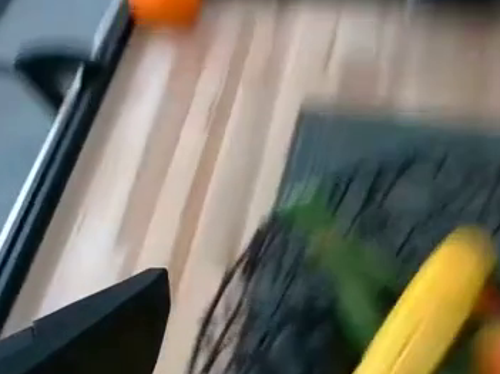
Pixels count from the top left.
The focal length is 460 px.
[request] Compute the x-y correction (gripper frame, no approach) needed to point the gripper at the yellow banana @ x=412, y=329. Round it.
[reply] 5 centimeters right, then 9 centimeters down
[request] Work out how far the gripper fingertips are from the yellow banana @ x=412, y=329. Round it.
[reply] 16 centimeters
